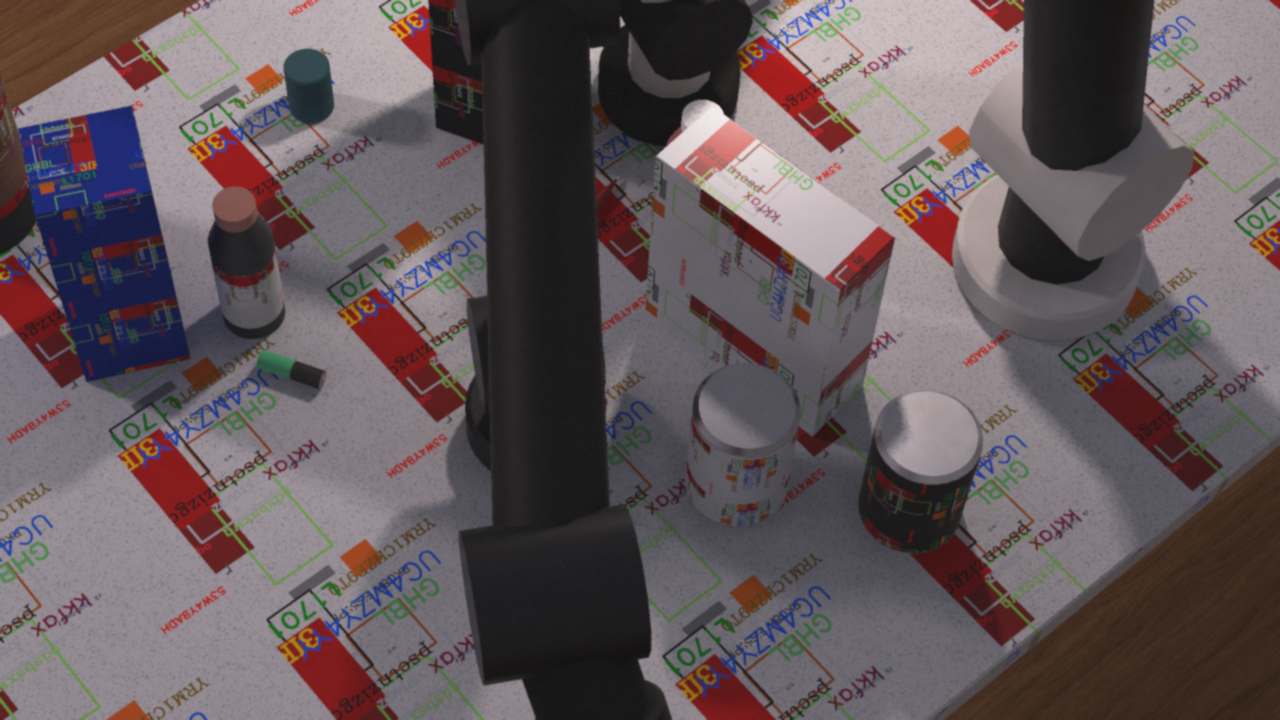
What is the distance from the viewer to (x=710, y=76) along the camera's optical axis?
6.239 ft

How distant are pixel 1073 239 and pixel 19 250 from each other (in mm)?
782

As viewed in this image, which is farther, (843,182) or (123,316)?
(843,182)

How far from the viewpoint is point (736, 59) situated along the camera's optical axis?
6.277 ft

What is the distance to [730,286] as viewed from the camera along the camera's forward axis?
1711mm

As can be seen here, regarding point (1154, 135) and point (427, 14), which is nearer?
point (1154, 135)

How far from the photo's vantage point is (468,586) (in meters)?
1.200

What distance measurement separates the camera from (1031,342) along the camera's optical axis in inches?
71.82

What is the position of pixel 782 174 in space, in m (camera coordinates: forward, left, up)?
(1.658, -0.097, 0.126)

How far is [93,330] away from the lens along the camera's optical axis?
5.660 ft

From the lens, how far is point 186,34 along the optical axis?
1.950 m

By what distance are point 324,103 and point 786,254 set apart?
1.484 feet

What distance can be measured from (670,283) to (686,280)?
23 mm

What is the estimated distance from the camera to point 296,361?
1.779 m

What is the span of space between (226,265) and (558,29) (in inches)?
19.22

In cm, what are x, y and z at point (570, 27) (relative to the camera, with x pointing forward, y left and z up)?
(132.1, 3.8, 18.0)
